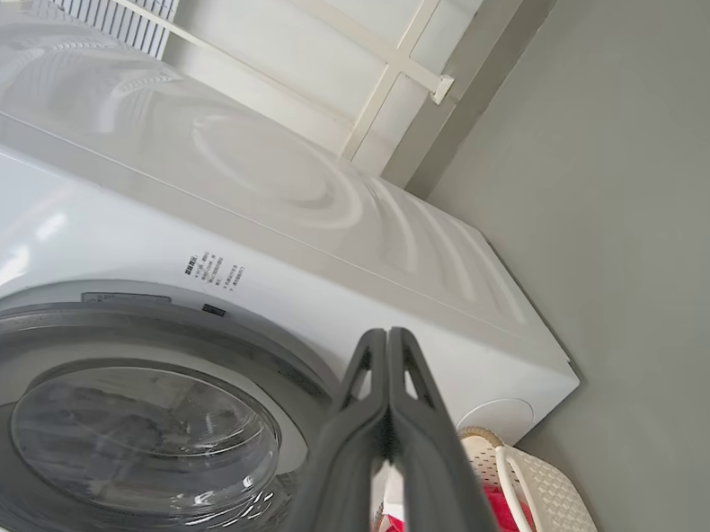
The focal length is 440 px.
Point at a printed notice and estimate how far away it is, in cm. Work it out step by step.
Location: (219, 273)
Edge pixels: (189, 259), (239, 282)
Size in pixels = sqrt((239 - 189)^2 + (282 - 259)^2) = 55 px
True size: about 5.0 cm
Depth = focal length * true size / size in pixels = 440 * 5.0 / 55 = 40.0 cm
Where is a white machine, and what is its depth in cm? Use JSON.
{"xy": [104, 271], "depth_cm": 40.6}
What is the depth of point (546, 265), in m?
0.729
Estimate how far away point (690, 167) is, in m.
0.553
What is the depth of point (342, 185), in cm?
68.9
